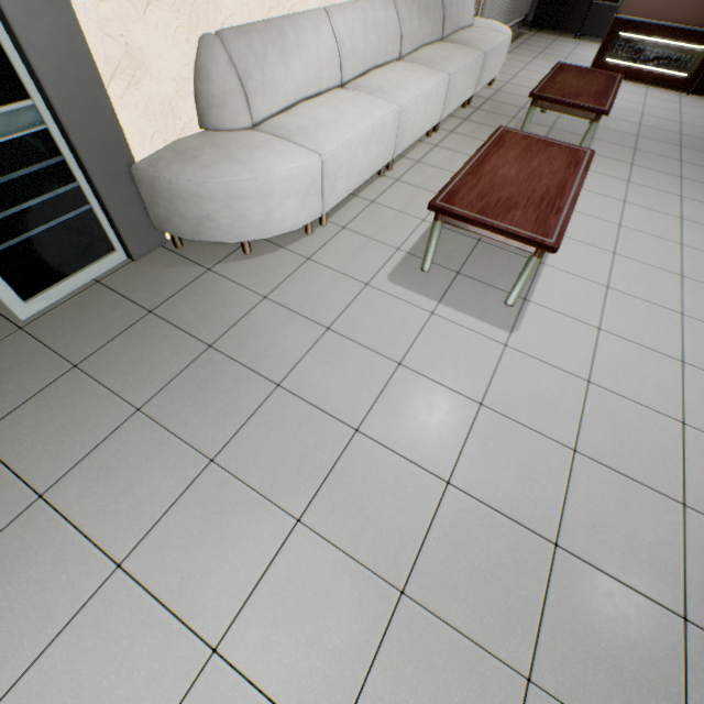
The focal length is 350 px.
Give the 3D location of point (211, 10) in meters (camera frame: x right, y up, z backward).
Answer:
(-0.88, 2.15, -2.22)

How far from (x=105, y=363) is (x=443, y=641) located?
6.86ft

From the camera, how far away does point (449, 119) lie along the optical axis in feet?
14.9

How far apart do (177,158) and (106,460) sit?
1.76 metres

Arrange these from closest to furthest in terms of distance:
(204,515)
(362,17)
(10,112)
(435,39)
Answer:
(204,515) → (10,112) → (362,17) → (435,39)

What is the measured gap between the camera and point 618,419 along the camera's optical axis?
1.93 metres

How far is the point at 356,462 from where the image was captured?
5.57 feet

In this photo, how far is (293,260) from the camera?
2605 mm

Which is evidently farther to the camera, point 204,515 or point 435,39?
point 435,39

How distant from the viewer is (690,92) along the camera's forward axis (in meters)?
5.78

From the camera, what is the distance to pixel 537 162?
8.67ft

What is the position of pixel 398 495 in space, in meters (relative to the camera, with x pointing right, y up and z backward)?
(0.21, -0.66, -1.61)

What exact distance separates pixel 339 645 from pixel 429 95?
168 inches

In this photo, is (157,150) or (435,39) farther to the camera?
(435,39)

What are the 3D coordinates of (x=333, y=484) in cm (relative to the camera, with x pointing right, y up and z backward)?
(-8, -61, -163)

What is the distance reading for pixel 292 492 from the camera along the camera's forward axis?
1.59 meters

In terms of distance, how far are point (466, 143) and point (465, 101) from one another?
1.15 metres

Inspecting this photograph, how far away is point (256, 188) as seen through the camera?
2195mm

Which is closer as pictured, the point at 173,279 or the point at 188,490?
the point at 188,490

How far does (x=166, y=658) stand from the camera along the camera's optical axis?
1.23 metres

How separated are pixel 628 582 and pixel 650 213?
3396mm

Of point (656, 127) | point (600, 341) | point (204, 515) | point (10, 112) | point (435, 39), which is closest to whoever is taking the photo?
point (204, 515)

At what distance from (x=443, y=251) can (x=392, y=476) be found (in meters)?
1.86
